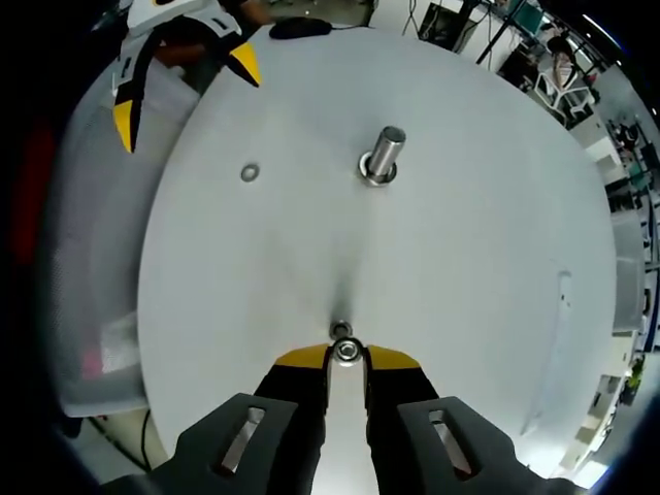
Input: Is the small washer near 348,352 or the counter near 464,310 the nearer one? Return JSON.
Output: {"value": "small washer"}
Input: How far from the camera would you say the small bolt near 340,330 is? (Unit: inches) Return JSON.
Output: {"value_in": 6.7}
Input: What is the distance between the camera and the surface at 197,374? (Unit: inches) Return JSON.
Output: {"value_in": 6.3}
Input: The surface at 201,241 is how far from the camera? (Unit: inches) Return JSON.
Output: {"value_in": 7.1}
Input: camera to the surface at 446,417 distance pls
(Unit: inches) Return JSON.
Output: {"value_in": 2.0}
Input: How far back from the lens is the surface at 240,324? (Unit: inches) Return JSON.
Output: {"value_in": 6.8}
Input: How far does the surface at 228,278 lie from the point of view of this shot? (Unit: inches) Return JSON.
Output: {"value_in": 7.0}
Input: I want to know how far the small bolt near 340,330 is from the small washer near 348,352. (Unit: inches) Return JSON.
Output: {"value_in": 2.0}
